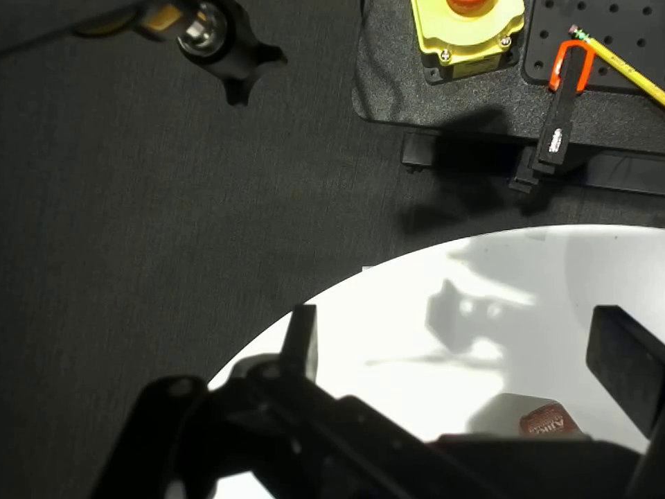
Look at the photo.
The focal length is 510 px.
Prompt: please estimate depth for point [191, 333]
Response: Around 1.35 metres.

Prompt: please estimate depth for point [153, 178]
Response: Around 1.36 metres.

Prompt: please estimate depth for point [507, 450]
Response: Around 0.09 metres.

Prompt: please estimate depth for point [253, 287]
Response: Around 1.30 metres.

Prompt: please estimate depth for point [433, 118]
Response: Around 0.46 metres.

